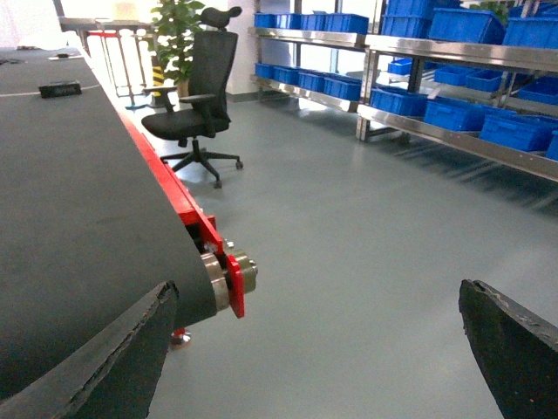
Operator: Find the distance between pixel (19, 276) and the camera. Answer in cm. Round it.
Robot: 43 centimeters
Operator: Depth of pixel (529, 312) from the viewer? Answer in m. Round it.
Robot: 0.08 meters
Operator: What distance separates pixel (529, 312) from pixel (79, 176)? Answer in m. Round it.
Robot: 0.79 meters
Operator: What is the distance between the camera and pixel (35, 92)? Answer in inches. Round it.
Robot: 52 inches
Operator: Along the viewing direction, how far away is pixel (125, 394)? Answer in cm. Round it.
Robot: 7 centimeters
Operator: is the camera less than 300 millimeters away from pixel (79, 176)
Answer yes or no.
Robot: no
